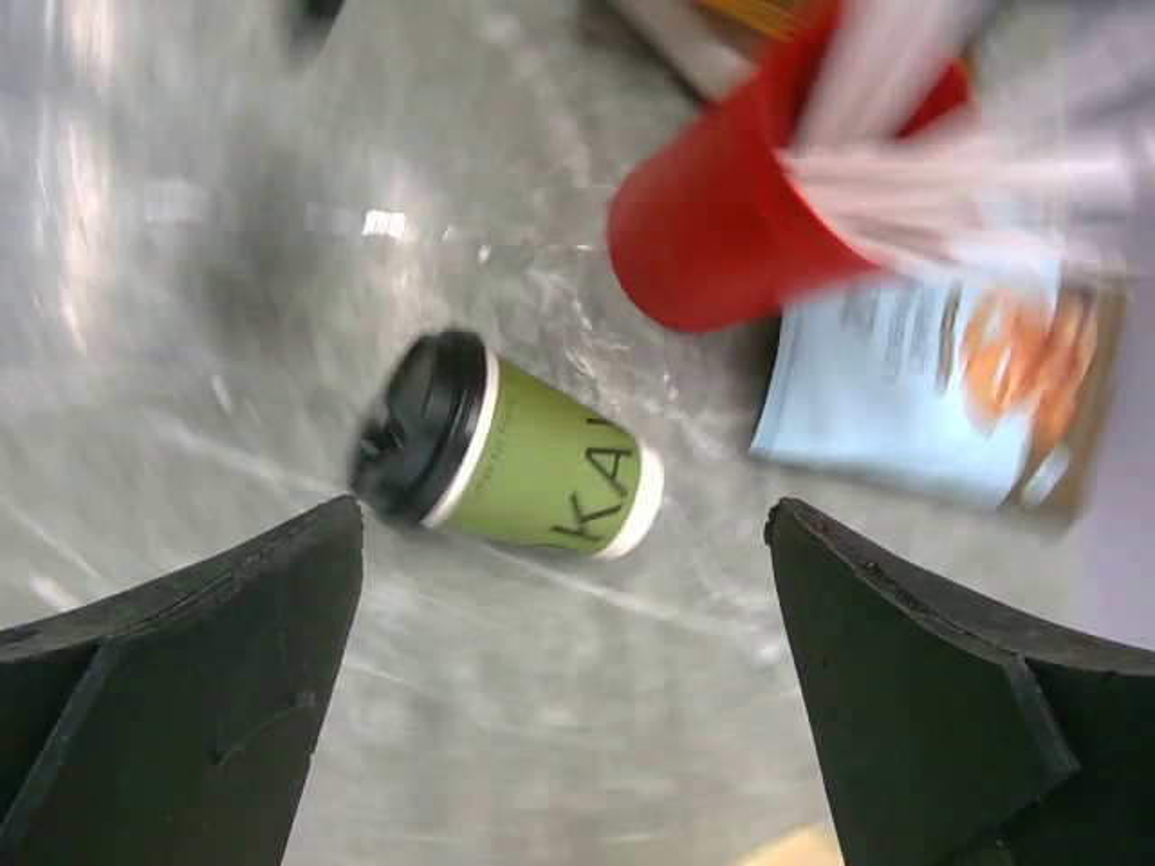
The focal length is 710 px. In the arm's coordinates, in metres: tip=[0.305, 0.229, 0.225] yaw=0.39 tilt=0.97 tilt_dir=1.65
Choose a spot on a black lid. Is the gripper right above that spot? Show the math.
Black lid: pixel (419, 428)
Going straight down, the gripper lands at: (438, 487)
Gap right in the image ≈ -0.006 m
Gap up in the image ≈ 0.023 m
Image right, in the arm's axes = (cos(yaw), sin(yaw)) = (cos(0.39), sin(0.39)) = (0.925, 0.380)
Image up, in the arm's axes = (-sin(yaw), cos(yaw)) = (-0.380, 0.925)
Move = gap right × image right + gap up × image up = -0.006 × (0.925, 0.380) + 0.023 × (-0.380, 0.925) = (-0.014, 0.019) m
Goal = tip + move = (0.305, 0.229) + (-0.014, 0.019) = (0.291, 0.248) m
Distance to move = √((-0.014)² + 0.019²) = 0.024 m
Lined up (within 0.02 m)? 0.024 ≥ 0.02, so no
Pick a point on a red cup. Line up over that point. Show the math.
Red cup: pixel (715, 239)
Going straight down, the gripper lands at: (438, 487)
Gap right in the image ≈ 0.117 m
Gap up in the image ≈ 0.106 m
Image right, in the arm's axes = (cos(yaw), sin(yaw)) = (cos(0.39), sin(0.39)) = (0.925, 0.380)
Image up, in the arm's axes = (-sin(yaw), cos(yaw)) = (-0.380, 0.925)
Move = gap right × image right + gap up × image up = 0.117 × (0.925, 0.380) + 0.106 × (-0.380, 0.925) = (0.068, 0.143) m
Goal = tip + move = (0.305, 0.229) + (0.068, 0.143) = (0.373, 0.372) m
Distance to move = √(0.068² + 0.143²) = 0.158 m
Already lined up (within 0.02 m)? 0.158 ≥ 0.02, so no
